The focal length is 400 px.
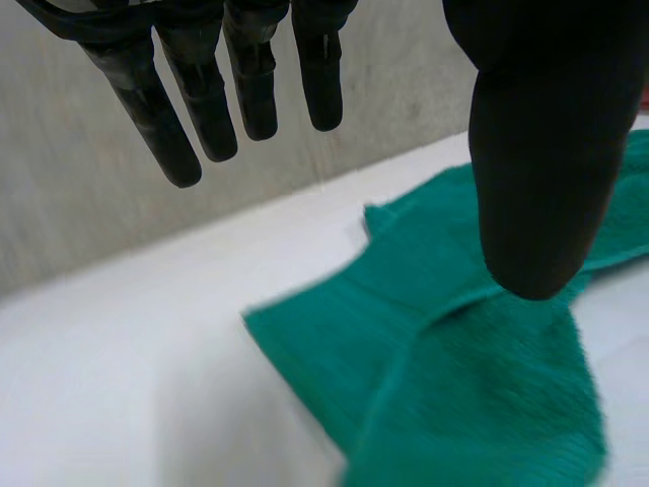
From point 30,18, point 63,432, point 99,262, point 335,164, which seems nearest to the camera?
point 63,432

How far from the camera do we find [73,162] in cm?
55.6

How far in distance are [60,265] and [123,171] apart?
6.63 inches

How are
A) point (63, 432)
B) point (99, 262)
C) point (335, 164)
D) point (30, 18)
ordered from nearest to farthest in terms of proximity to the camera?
1. point (63, 432)
2. point (30, 18)
3. point (99, 262)
4. point (335, 164)

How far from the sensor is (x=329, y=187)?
0.680 meters

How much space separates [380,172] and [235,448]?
53.2 centimetres

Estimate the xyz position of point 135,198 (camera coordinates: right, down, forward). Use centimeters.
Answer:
(-28.9, -7.4, 60.2)

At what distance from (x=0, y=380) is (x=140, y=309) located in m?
0.131

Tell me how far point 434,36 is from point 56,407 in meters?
0.771

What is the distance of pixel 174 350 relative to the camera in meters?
0.339

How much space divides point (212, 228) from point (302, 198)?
0.154 metres

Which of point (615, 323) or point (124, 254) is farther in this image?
point (124, 254)

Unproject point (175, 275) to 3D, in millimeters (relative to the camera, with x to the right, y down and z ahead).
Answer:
(-185, 35, 490)

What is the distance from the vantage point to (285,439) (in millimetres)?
232

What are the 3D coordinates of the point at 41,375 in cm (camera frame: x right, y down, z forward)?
(-25.6, 11.6, 35.4)

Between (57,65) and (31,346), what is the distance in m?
0.360

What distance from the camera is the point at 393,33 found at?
68.7 centimetres

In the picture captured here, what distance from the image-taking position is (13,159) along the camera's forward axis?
52.8 cm

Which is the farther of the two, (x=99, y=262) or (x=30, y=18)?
(x=99, y=262)

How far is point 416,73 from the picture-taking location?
28.63 inches

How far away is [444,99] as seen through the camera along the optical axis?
769mm

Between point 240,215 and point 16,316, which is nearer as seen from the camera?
point 16,316

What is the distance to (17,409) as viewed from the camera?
0.318 metres
